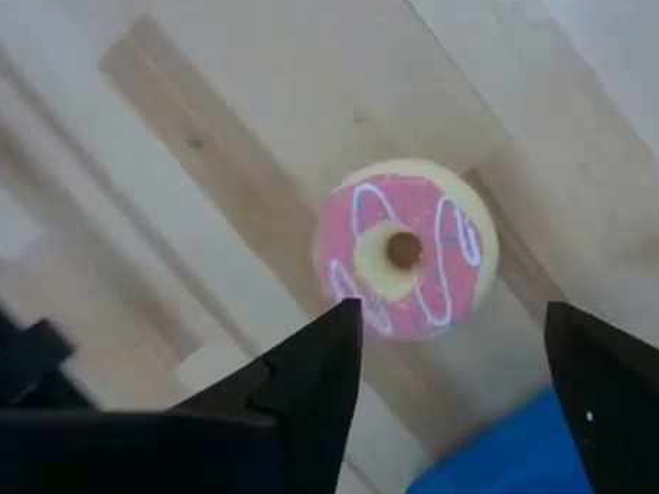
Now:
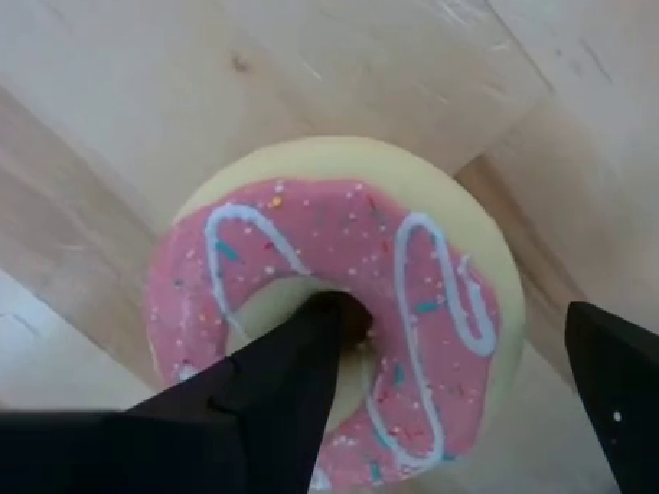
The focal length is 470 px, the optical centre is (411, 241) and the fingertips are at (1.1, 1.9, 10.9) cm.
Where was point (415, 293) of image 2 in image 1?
[443, 232]
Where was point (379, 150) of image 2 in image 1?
[431, 164]
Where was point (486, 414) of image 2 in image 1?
[469, 296]
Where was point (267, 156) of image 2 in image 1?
[381, 164]
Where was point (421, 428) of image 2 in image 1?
[441, 303]
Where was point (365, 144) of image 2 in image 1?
[426, 161]
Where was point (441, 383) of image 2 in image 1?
[453, 280]
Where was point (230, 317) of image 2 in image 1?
[357, 236]
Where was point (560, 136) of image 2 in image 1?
[516, 162]
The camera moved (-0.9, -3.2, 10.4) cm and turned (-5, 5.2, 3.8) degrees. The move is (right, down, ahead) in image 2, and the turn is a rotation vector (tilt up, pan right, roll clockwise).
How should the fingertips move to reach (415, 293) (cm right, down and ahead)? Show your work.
In image 1: (443, 232)
Lens distortion: small
With the camera's turn undone = (443, 232) rotated by (5, -5.2, -3.8) degrees = (398, 190)
Shift in y = 190 − 293 = -103 px
Pixels from centre = 190 − 241 = -51 px
Depth = (focal length × move down − pixels from centre × move ahead) / shift = (470 × (-3.2) − (-51) × 10.4) / (-103) = (-1504 − (-530.4)) / (-103) = -973.6 / (-103) = 9.5 cm
Right of the camera = (x − centre x) × depth / focal length = (415 − 411) × 9.5 / 470 = 0.1 cm
Down from the camera = (y − centre y) × depth / focal length = (293 − 241) × 9.5 / 470 = 1.1 cm
Offset = (right, down, depth) − fingertips = (0.1, 1.1, 9.5) − (1.1, 1.9, 10.9) = (-1.0, -0.8, -1.4) cm
Would closing now pinch that exact spot? maybe
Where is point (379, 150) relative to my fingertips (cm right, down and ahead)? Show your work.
In image 1: (431, 164)
Lens distortion: small, but the parallax is too slight for a reliable depth
Estimated depth ≈ 9.4 cm
Right of the camera = (x − centre x) × depth / focal length = (379 − 411) × 9.4 / 470 = -0.6 cm
Down from the camera = (y − centre y) × depth / focal length = (150 − 241) × 9.4 / 470 = -1.8 cm
Offset = (right, down, depth) − fingertips = (-0.6, -1.8, 9.4) − (1.1, 1.9, 10.9) = (-1.7, -3.7, -1.5) cm
Would closing now pinch that exact spot? no
